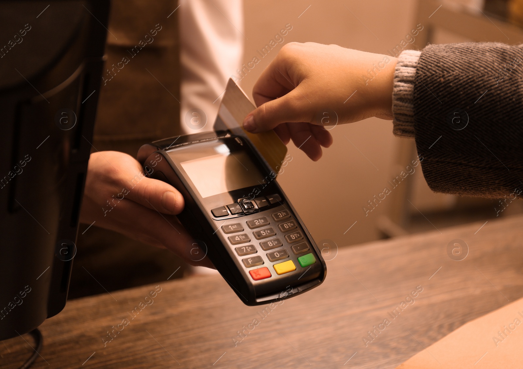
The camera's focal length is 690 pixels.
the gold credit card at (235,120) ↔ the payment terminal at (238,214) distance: 4.1 inches.
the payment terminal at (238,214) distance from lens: 22.0 inches.
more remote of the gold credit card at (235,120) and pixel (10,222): The gold credit card at (235,120).
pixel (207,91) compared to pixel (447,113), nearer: Pixel (447,113).
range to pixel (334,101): 22.9 inches.
